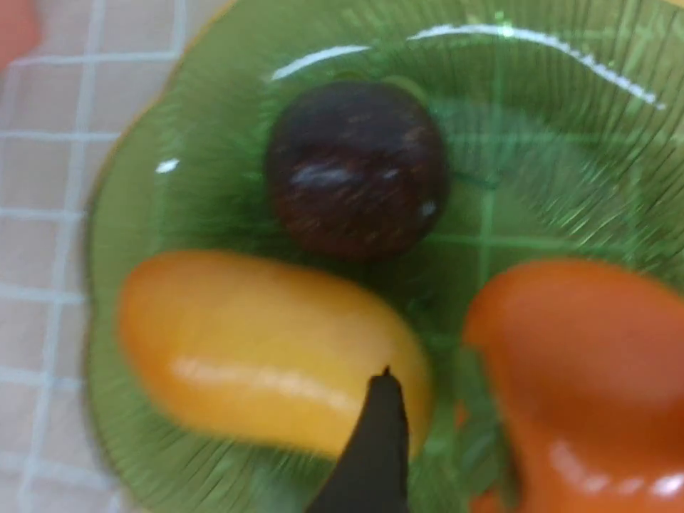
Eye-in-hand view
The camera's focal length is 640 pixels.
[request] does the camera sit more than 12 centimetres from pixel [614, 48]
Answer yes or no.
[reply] Yes
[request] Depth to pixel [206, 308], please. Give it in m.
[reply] I'd say 0.22 metres.
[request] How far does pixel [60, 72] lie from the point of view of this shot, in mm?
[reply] Somewhere near 341 millimetres.
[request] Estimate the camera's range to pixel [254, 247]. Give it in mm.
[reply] Around 279 millimetres.
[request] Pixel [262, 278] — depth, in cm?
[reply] The depth is 23 centimetres.
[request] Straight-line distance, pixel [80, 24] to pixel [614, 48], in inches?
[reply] They're about 10 inches apart.
